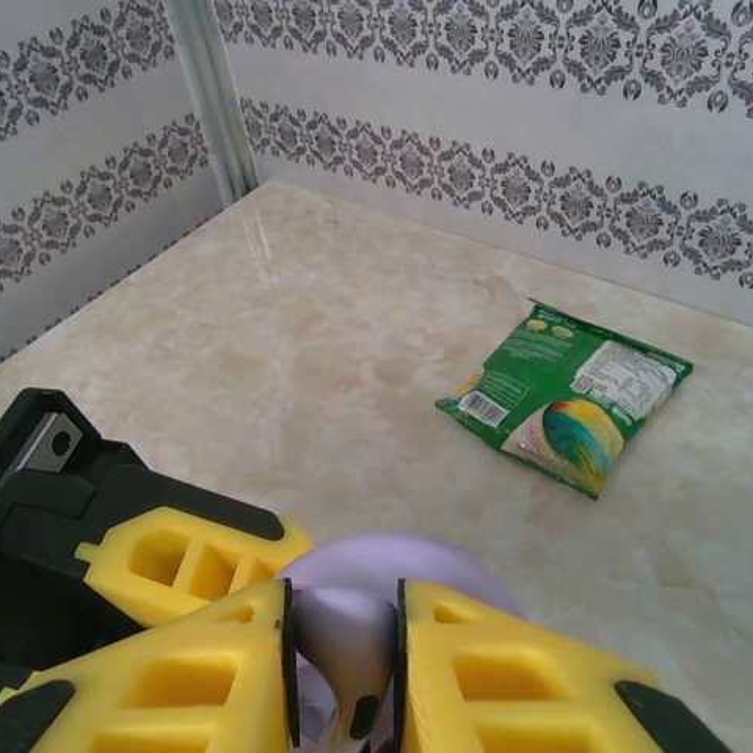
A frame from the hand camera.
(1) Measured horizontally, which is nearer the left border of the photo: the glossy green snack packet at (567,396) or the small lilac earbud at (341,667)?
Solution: The small lilac earbud
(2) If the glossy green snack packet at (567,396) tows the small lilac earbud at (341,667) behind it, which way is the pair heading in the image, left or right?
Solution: Right
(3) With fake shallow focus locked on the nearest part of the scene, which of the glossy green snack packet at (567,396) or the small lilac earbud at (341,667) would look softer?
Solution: The glossy green snack packet
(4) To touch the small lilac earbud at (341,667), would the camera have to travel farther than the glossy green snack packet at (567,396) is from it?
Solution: No
